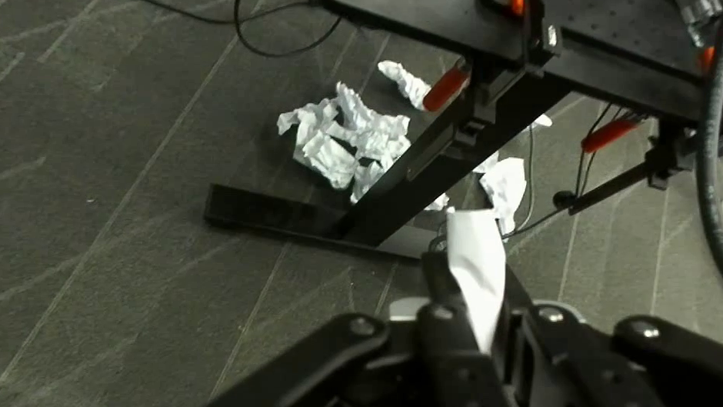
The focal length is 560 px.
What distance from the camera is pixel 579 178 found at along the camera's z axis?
1.527m

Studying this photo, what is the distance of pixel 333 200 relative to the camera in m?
1.205

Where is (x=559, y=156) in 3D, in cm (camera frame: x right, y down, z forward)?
(53.7, -12.7, 153.0)

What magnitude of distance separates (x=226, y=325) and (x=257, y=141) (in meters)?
0.391

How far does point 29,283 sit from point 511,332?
3.320 ft

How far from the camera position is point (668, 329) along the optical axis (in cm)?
11.9

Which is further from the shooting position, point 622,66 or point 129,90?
point 129,90

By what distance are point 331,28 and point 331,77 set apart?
141mm

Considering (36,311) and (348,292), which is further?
(348,292)

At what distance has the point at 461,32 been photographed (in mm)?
477

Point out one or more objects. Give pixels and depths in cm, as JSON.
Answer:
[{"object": "paper", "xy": [476, 263], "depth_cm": 15.3}]

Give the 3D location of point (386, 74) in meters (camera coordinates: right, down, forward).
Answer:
(0.061, -0.317, 1.386)

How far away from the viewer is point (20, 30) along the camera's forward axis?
1.100 meters

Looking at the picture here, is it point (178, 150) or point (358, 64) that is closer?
point (178, 150)

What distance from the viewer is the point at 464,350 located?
0.350 ft

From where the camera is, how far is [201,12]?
4.169 ft

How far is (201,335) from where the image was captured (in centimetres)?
101.7

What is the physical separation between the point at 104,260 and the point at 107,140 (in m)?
0.237
